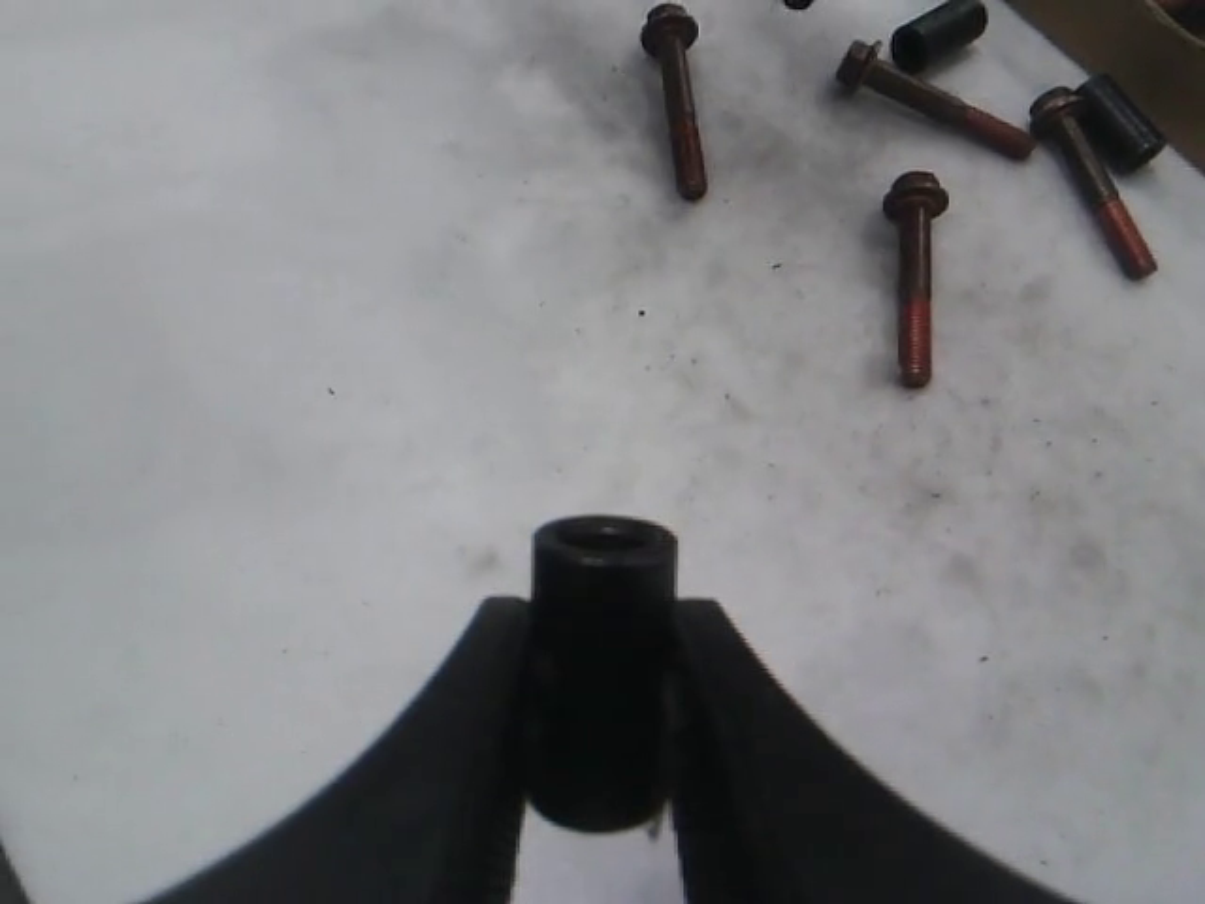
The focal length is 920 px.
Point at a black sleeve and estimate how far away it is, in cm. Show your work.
Pixel: (605, 660)
Endpoints: (596, 833), (607, 517)
Size in pixels = sqrt((607 - 596)^2 + (833 - 517)^2) = 316 px
Real size: about 3.7 cm
Distance from the camera = focal length * real size / size in pixels = 920 * 3.7 / 316 = 10.8 cm
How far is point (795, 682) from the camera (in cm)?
24.4
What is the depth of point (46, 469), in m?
0.243
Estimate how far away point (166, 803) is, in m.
0.213
